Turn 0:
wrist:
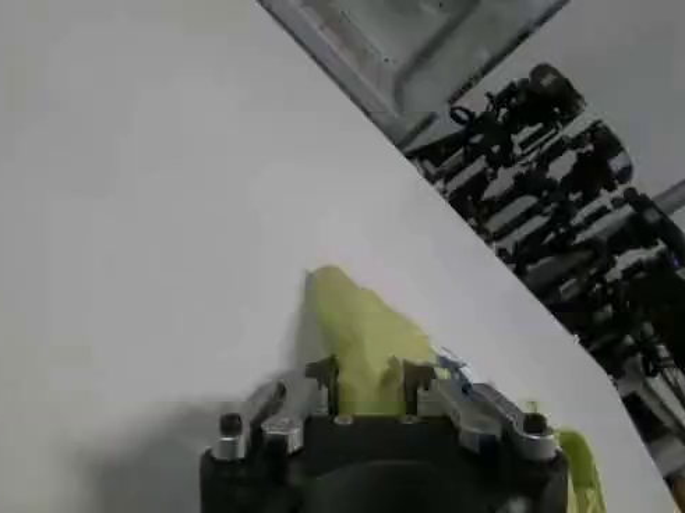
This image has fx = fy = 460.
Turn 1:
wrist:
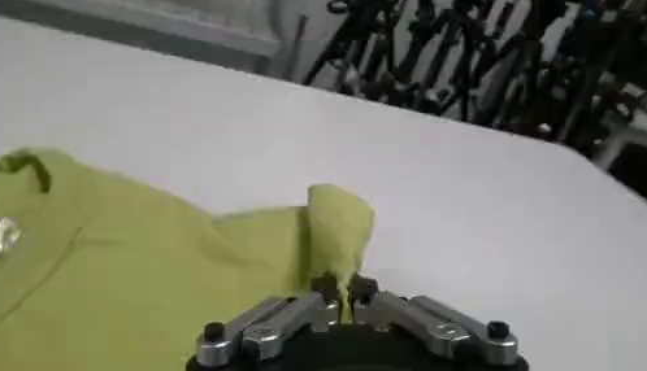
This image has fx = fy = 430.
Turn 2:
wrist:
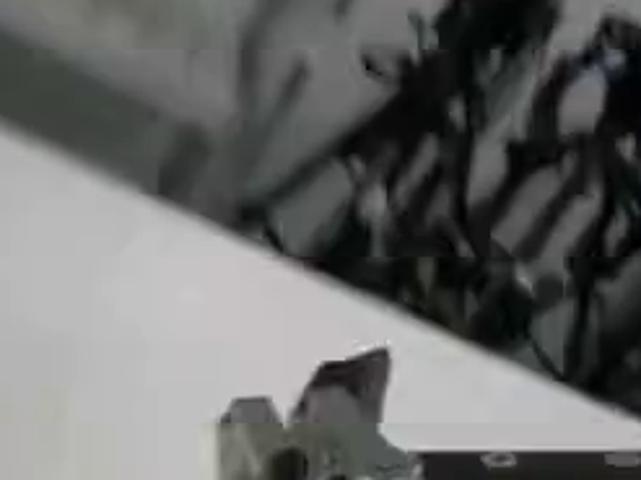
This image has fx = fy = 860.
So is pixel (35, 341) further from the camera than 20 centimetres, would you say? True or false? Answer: True
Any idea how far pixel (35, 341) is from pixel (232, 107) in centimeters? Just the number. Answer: 62.1
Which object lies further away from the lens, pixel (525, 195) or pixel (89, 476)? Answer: pixel (525, 195)
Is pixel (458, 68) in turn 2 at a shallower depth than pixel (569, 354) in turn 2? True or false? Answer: True
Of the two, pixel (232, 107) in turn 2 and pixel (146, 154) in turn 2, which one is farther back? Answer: pixel (146, 154) in turn 2
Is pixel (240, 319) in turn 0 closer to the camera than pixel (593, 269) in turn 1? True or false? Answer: True
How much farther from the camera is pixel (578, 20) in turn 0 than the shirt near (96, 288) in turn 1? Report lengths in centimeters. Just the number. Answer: 119.8
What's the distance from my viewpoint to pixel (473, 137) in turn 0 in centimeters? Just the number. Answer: 122.9
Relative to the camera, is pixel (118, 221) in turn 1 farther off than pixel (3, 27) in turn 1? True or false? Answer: False
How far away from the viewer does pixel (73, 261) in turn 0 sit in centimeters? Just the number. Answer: 15.7
